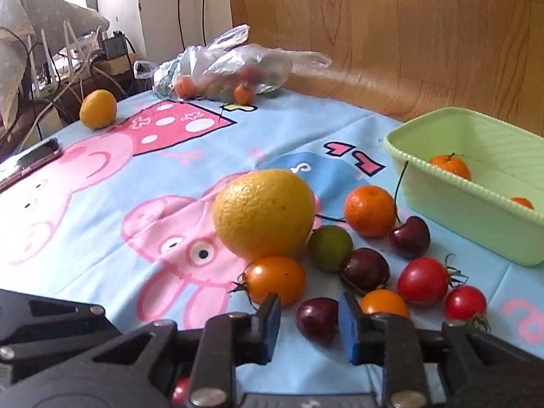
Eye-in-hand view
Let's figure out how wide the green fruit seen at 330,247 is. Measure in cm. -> 2.7 cm
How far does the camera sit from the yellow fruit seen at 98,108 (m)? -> 0.434 m
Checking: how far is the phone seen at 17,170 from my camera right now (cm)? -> 36.1 cm
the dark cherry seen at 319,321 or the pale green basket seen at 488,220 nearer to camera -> the dark cherry
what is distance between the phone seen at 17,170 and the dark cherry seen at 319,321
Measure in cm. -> 49.3 cm
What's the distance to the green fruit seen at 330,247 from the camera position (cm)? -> 20.8 cm
